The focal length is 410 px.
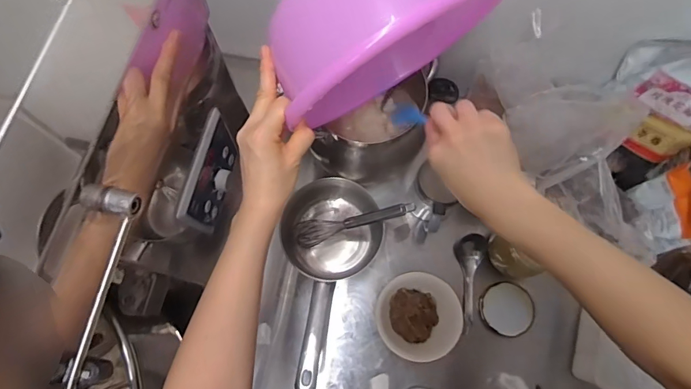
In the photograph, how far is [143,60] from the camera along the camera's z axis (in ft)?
1.421

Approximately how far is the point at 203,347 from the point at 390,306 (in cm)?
32.2

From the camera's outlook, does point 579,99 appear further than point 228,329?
Yes

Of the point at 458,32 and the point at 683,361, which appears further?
the point at 458,32

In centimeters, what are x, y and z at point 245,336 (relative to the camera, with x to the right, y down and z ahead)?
(-9.2, 13.0, 37.8)

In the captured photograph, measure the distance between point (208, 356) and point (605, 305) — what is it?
1.119 ft

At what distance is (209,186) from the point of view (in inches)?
18.63

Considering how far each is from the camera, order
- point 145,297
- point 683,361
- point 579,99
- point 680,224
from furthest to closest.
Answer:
1. point 680,224
2. point 579,99
3. point 145,297
4. point 683,361

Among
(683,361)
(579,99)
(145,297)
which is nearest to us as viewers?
(683,361)

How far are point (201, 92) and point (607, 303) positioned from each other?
0.521m

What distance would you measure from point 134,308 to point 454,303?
41.6 cm

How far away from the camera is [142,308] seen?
1.366ft

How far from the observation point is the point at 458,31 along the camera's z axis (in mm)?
516

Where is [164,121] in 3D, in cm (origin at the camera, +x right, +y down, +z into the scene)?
(-19.3, -7.8, 43.9)

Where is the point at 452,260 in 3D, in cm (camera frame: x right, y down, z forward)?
(18.4, 11.4, 70.9)

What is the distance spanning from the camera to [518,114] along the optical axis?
0.497m

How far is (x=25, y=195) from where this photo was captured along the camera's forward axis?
517 mm

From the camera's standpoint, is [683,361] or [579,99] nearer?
[683,361]

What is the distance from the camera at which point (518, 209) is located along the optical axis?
0.385 meters

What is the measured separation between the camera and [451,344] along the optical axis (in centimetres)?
58.6

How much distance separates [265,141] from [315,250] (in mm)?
343

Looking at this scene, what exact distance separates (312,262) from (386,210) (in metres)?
0.171

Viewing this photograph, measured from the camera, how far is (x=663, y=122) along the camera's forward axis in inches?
23.91
